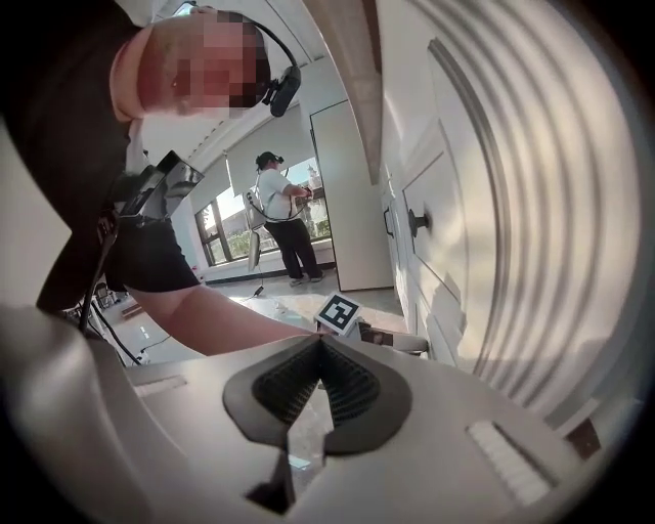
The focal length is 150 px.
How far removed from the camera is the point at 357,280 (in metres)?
1.260

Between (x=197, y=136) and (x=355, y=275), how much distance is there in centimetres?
375.4

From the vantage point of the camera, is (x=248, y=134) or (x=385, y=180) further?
(x=248, y=134)

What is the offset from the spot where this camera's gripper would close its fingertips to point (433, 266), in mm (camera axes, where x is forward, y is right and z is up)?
(55, 142, 43)

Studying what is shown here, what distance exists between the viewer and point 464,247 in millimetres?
84

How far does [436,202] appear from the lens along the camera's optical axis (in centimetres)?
11.9

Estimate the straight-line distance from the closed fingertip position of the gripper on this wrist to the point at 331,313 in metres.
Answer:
0.152

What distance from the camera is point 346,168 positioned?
47.82 inches

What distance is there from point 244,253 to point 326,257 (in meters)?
2.045

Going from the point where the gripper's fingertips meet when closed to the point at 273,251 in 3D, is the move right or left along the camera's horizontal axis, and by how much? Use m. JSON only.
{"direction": "left", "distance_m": 0.832}

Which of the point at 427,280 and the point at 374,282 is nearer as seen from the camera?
the point at 427,280

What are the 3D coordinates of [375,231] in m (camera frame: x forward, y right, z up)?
(1.164, 0.423, 0.210)

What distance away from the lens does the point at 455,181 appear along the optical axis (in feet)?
0.250

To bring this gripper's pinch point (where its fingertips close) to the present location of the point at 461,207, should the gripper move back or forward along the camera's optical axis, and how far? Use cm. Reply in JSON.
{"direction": "back", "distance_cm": 2.8}

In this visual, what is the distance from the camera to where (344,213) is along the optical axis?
1.259m

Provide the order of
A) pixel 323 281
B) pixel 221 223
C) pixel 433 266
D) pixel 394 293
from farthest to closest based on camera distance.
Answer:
pixel 221 223 > pixel 323 281 > pixel 394 293 > pixel 433 266

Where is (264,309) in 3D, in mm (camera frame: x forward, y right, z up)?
(1384, -538, -487)

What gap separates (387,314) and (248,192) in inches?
67.27

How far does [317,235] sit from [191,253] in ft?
11.522

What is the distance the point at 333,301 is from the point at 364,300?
36.04 inches

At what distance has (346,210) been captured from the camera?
1250 mm

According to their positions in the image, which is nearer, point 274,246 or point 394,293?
point 394,293

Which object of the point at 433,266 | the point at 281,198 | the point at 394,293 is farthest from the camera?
the point at 281,198

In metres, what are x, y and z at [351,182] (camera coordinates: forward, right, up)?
(1.208, 0.256, 0.638)

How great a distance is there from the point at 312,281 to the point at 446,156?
1.785m

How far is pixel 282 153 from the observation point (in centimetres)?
215.1

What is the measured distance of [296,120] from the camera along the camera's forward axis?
6.306 feet
